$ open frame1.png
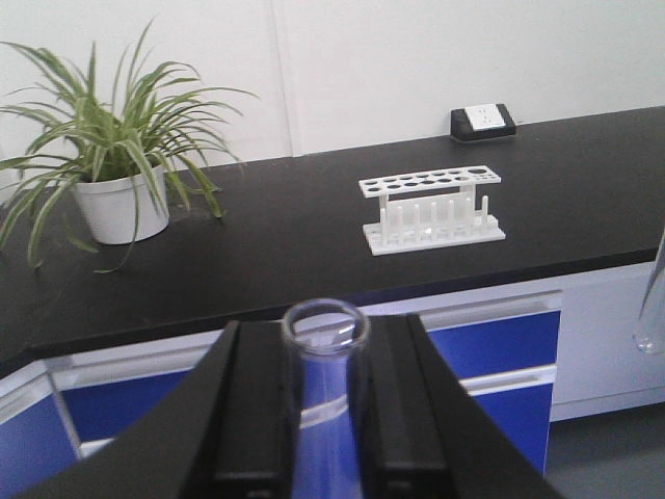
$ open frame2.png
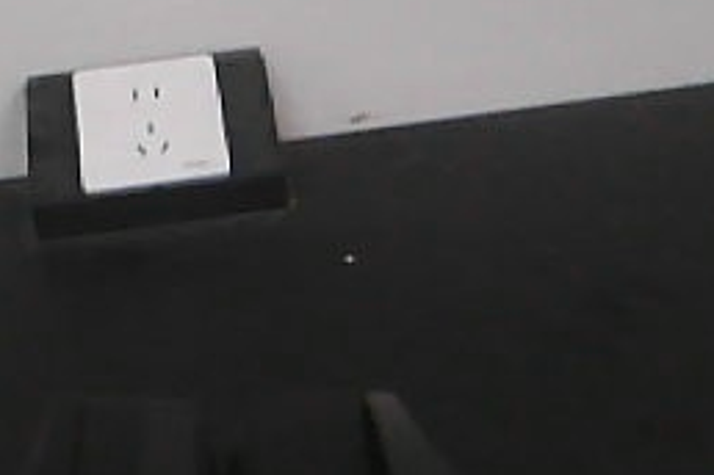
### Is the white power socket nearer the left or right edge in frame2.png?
Left

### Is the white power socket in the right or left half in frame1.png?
Right

